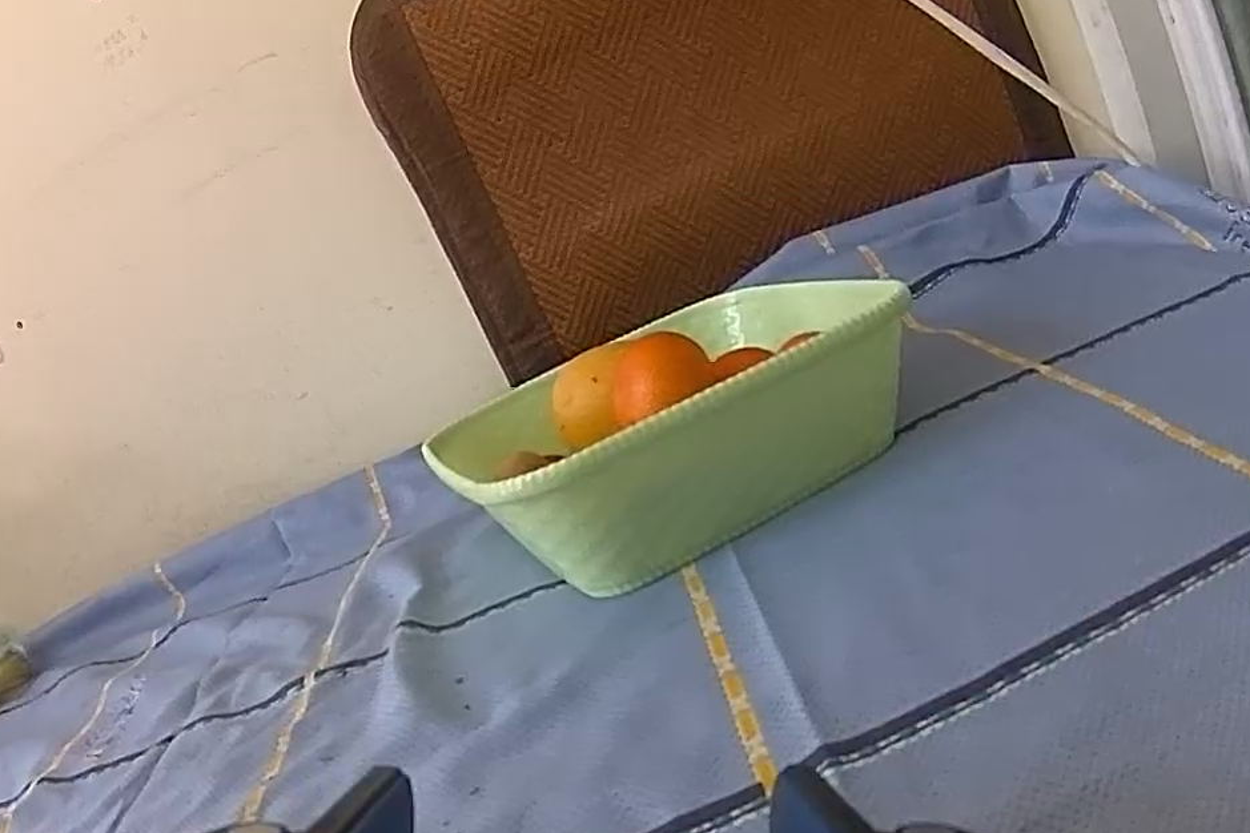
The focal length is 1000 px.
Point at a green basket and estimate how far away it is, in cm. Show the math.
Position in the image: (715, 465)
Endpoints: (502, 525), (902, 325)
Size in the image = sqrt((902 - 502)^2 + (525 - 325)^2) = 447 px
Physical size: about 15.3 cm
Distance = focal length * physical size / size in the image = 1000 * 15.3 / 447 = 34.2 cm
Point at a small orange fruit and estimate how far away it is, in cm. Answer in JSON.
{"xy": [582, 398], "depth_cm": 39.7}
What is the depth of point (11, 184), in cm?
53.4
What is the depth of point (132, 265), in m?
0.563
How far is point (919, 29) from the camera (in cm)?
51.5
